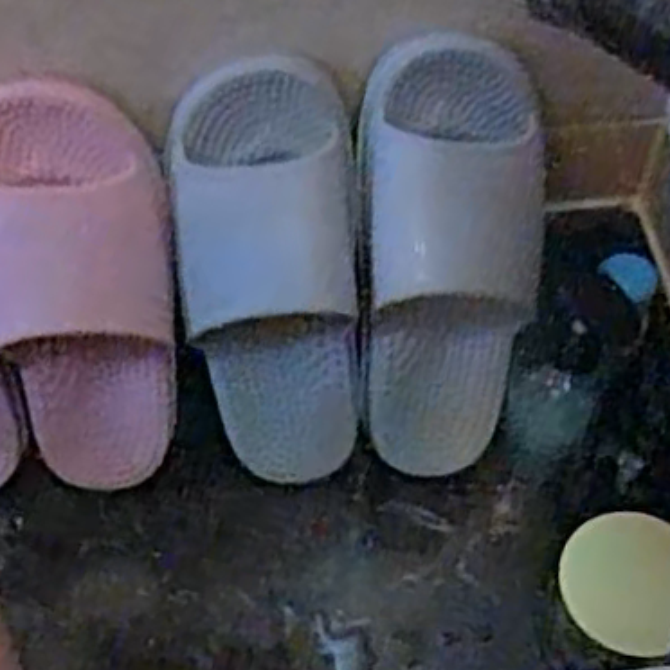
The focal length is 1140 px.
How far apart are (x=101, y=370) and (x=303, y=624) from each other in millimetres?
203

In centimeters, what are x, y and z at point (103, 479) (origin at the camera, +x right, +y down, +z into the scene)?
(-14.3, 9.0, 70.5)

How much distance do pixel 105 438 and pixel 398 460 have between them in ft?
0.61

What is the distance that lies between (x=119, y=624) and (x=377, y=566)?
16.3 cm

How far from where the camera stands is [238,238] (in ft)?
2.06

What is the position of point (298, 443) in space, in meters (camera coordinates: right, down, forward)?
(-0.023, 0.069, 0.712)

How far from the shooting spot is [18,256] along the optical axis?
61.6 cm

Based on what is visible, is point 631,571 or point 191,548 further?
point 191,548

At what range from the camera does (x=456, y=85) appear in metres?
0.64

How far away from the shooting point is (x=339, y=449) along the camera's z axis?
72.1 centimetres

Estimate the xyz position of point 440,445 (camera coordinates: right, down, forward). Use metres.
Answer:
(0.069, 0.072, 0.734)

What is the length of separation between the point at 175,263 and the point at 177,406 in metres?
0.10

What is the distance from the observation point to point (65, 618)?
0.68 meters

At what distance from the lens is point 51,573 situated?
0.69 metres

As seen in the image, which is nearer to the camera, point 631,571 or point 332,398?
point 631,571

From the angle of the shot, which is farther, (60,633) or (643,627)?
(60,633)

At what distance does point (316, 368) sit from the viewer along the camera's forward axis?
26.32 inches

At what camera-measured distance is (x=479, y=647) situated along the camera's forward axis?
2.279ft

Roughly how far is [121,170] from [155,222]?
0.108ft

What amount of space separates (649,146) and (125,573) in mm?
416

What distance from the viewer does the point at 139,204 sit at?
0.62 metres
